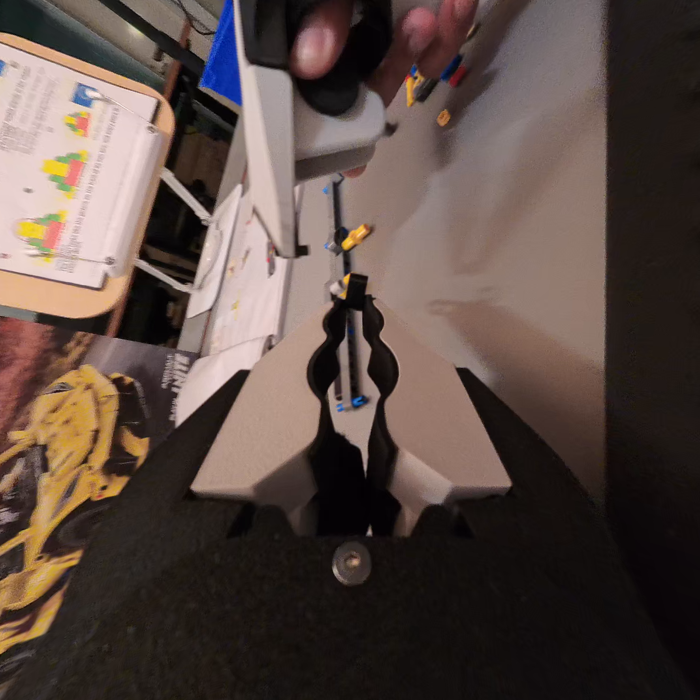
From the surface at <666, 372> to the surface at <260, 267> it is 36.0 cm.
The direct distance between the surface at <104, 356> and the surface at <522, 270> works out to 47.4 cm.
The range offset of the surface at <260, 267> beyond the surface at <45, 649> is 32.4 cm.
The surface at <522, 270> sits 13.4 cm from the camera.
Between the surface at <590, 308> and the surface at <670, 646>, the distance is 9.2 cm.
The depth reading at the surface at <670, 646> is 7.2 cm.
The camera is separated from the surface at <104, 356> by 40.9 cm.
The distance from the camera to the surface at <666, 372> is 8.0 cm.
